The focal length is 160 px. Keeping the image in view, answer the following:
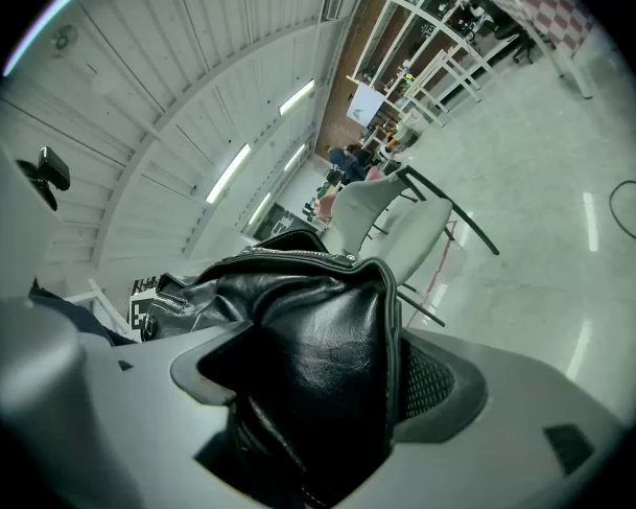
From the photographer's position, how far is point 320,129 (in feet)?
14.60

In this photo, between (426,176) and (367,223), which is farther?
(426,176)

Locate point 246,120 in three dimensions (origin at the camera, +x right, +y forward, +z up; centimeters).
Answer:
(-129.8, 220.5, 241.5)

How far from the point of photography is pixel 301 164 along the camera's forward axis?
4.81m

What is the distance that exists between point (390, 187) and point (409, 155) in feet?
8.27

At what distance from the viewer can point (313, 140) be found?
15.362 ft

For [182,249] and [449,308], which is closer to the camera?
[449,308]

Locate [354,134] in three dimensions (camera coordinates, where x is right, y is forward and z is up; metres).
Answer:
(1.179, 4.294, 3.875)

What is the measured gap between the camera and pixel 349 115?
3.60 meters

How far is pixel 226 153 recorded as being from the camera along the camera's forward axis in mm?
2340

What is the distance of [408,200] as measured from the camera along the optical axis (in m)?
1.63

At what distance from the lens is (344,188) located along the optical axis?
0.89m

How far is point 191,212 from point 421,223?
11.367 feet

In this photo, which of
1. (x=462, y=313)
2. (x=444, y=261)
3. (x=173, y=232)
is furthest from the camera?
(x=173, y=232)

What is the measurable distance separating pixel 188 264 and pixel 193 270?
0.20 m

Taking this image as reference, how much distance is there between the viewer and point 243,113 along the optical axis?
201.1 cm

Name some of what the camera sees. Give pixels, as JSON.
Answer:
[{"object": "bag", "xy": [319, 369]}]

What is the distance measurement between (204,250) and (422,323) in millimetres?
4422
